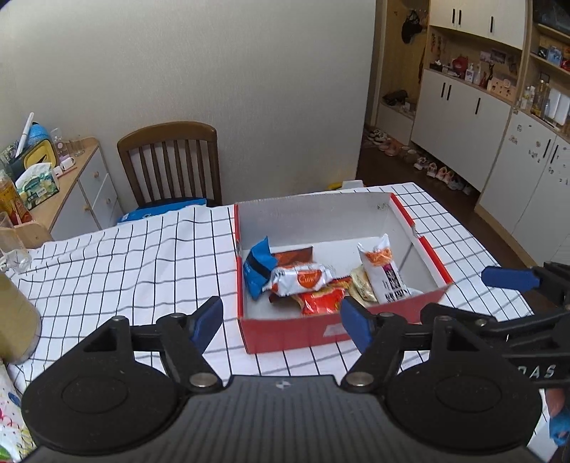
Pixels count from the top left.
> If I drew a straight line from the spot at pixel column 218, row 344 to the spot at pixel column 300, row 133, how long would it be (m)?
They're about 1.084 m apart.
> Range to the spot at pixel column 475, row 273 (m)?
Roughly 0.434 m.
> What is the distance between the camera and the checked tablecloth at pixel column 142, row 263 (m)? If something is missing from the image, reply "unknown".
Approximately 0.450 m.
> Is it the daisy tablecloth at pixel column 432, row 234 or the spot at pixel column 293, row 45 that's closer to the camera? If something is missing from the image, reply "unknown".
unknown
